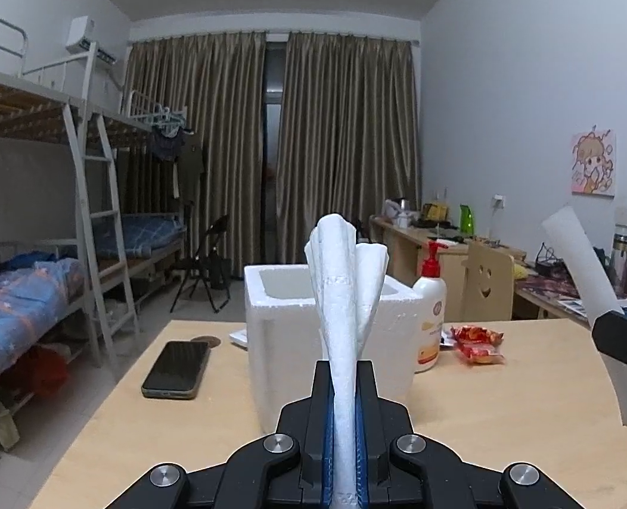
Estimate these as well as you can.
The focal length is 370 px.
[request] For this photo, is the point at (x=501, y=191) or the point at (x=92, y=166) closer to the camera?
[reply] point at (x=501, y=191)
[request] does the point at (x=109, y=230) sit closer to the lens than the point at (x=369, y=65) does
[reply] Yes
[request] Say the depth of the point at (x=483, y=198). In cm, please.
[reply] 235
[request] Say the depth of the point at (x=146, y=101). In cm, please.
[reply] 342
